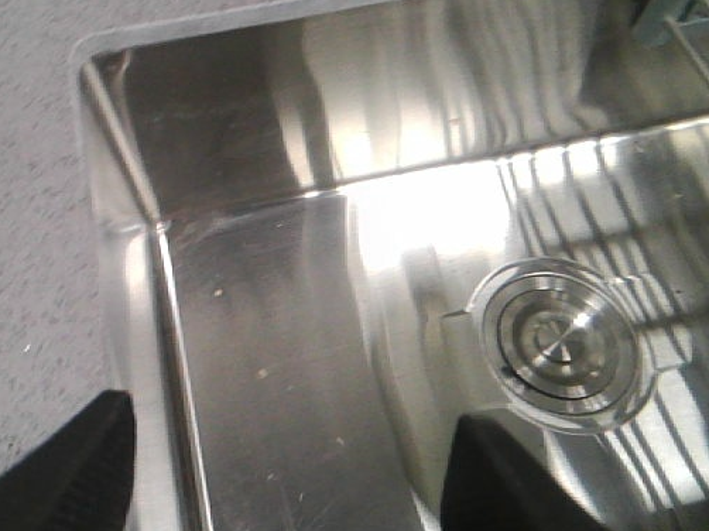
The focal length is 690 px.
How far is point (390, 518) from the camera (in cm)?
47.1
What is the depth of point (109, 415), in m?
0.10
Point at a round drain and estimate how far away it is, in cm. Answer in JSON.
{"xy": [557, 342], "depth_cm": 54.0}
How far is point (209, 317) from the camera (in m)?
0.53
